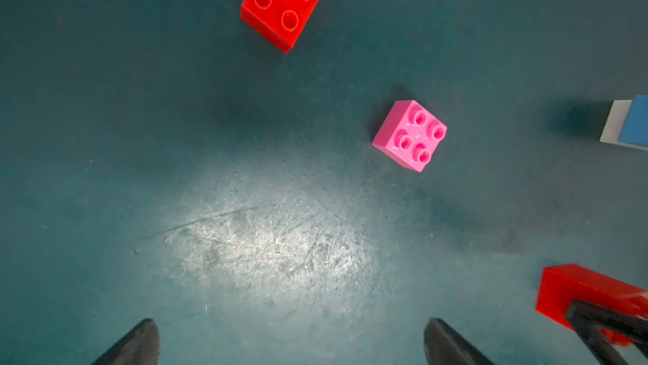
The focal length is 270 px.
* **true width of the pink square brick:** 35mm.
